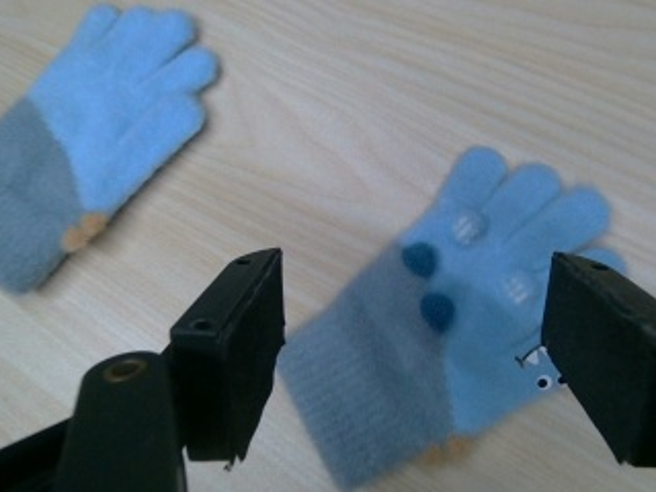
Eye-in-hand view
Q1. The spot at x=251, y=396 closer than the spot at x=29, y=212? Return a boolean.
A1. true

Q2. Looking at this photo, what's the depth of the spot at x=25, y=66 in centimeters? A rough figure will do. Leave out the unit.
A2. 23

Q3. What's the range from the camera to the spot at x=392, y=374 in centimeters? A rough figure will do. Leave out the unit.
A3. 15

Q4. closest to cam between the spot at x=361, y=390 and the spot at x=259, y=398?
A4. spot at x=259, y=398

